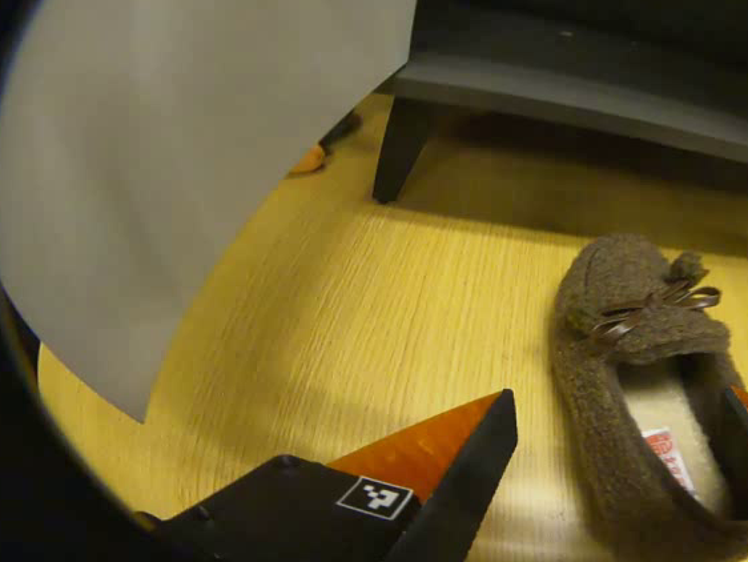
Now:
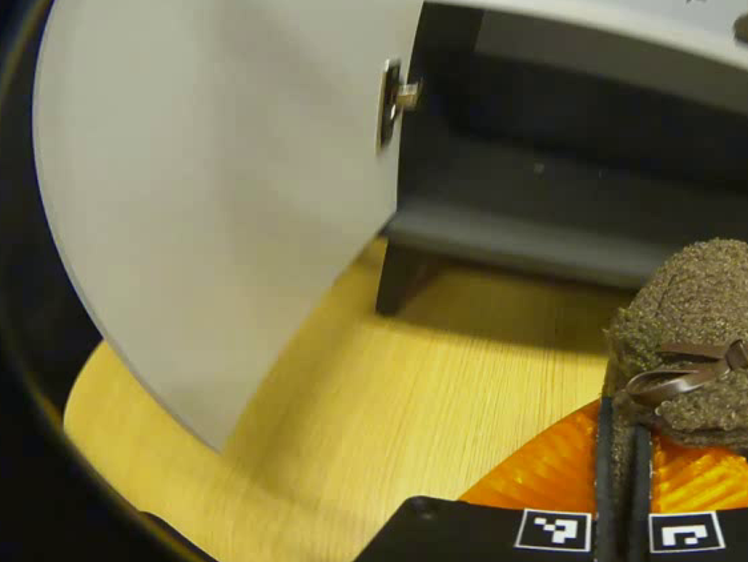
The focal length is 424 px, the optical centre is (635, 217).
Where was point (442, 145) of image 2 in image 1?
[455, 11]
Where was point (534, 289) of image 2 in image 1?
[558, 171]
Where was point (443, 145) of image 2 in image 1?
[456, 10]
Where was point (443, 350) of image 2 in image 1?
[455, 239]
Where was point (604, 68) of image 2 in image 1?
out of view
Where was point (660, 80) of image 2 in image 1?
out of view
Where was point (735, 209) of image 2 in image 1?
out of view
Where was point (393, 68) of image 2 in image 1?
out of view
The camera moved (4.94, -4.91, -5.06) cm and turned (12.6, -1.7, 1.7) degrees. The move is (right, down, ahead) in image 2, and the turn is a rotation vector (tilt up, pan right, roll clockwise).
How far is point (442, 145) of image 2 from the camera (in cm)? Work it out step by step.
In image 1: (455, 11)
Lens distortion: too large to triangulate
Depth: about 44.9 cm
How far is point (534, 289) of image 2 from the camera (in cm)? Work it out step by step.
In image 1: (558, 171)
Lens distortion: too large to triangulate
Depth: about 44.8 cm
